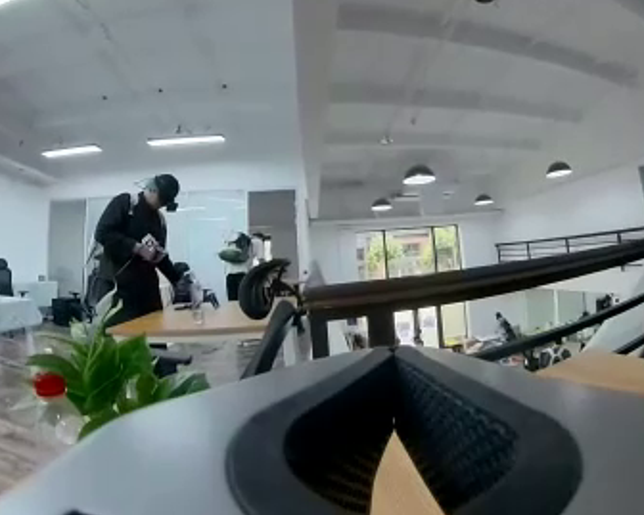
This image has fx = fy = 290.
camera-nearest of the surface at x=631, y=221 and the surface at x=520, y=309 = surface at x=631, y=221
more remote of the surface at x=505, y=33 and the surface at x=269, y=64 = surface at x=269, y=64
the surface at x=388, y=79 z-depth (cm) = 394
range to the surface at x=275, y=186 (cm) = 566
